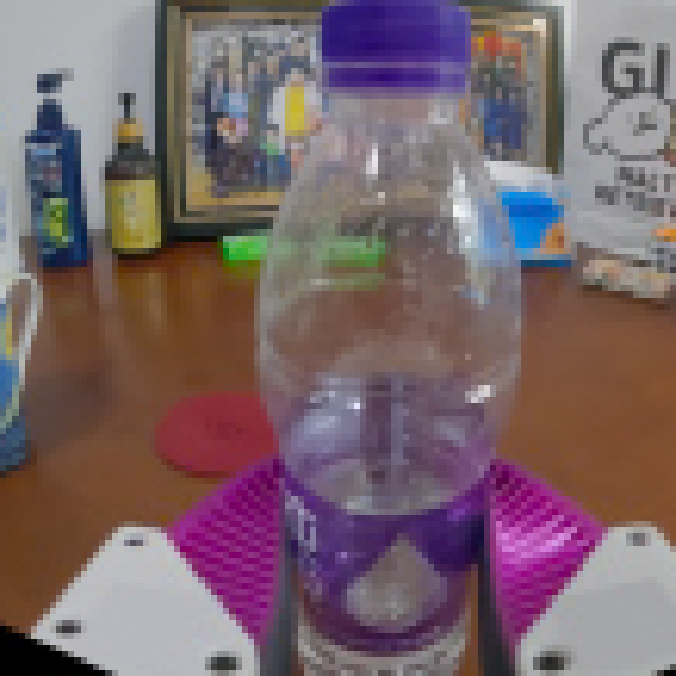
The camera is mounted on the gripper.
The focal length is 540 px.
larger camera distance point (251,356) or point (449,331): Point (251,356)
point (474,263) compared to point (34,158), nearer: Point (474,263)
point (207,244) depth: 70.3 centimeters
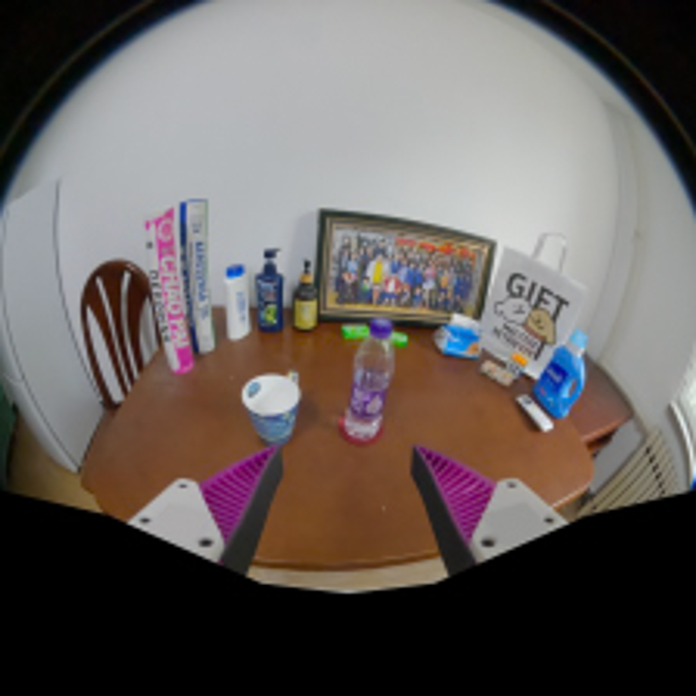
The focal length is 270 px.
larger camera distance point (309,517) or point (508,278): Point (508,278)
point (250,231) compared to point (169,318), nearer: Point (169,318)
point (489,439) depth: 51.2 centimeters
